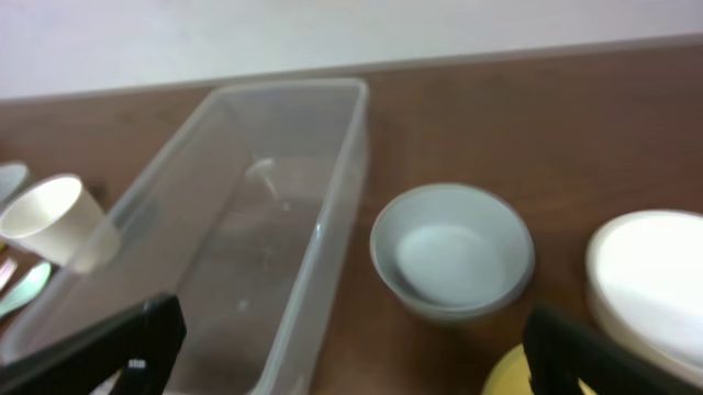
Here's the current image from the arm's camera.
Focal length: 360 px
Query: Would the cream-coloured cup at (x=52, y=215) be in the half of this photo touching the neighbouring image if the neighbour went on the right?
Result: no
Query: In a sideways sweep starting at the far right edge of the camera view, does the gripper line up with the cream-coloured cup before or after its current spot?
Result: after
